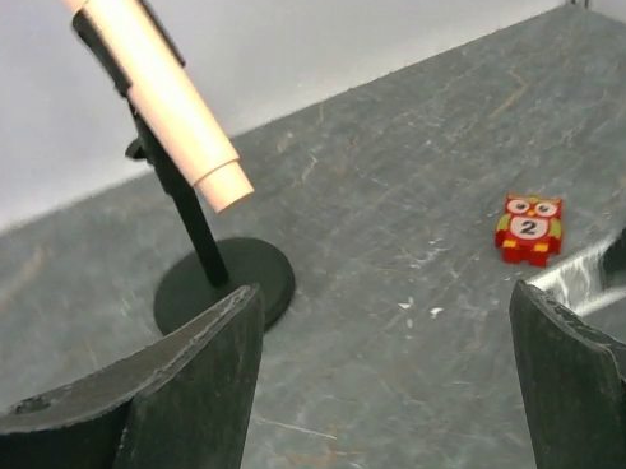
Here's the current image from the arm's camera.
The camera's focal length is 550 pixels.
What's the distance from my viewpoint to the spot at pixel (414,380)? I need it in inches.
That's 14.8 inches.
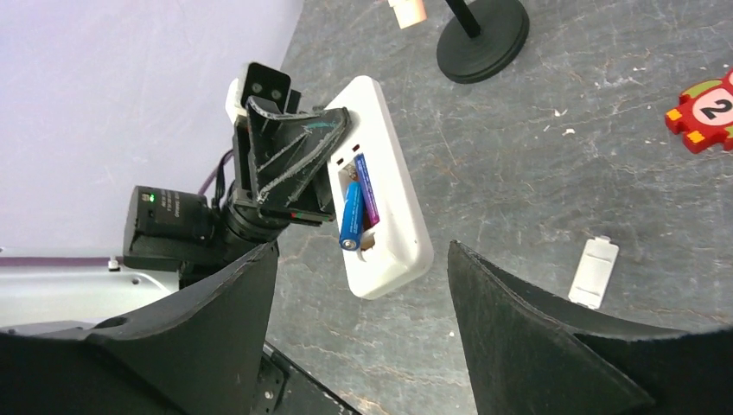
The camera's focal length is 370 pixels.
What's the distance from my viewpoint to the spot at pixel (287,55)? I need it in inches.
That's 31.0 inches.
